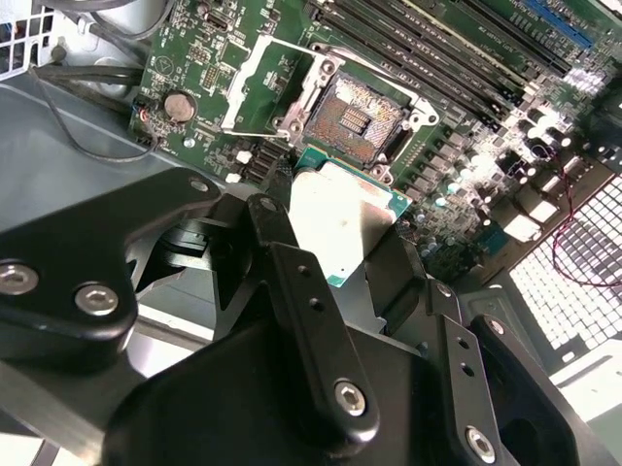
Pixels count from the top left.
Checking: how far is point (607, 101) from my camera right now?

10.2 inches

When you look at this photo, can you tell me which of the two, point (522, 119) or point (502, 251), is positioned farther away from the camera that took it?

Point (502, 251)

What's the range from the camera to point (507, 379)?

4.0 inches

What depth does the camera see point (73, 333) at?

2.2 inches

